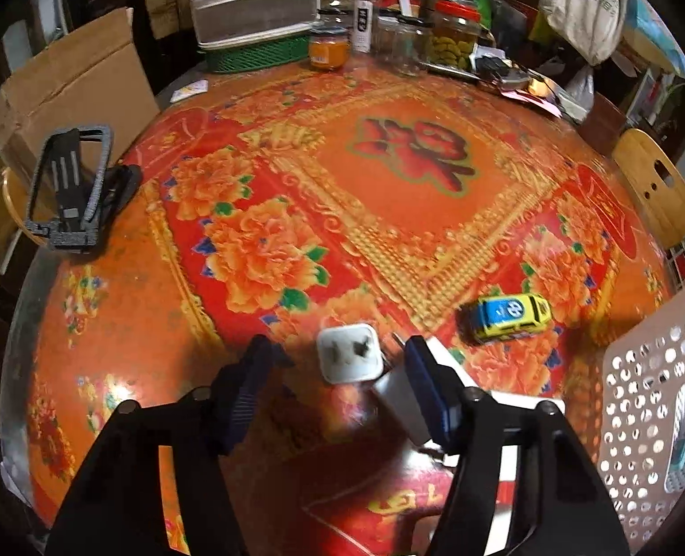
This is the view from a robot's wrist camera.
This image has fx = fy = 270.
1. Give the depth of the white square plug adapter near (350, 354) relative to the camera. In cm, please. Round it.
12 centimetres from the camera.
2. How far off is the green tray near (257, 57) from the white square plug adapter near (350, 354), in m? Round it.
approx 0.49 metres
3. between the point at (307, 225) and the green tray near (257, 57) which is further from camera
The green tray near (257, 57) sits farther back.
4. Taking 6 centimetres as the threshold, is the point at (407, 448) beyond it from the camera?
yes
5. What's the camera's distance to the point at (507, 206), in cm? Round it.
The point at (507, 206) sits about 22 centimetres away.
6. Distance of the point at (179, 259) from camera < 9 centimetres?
no
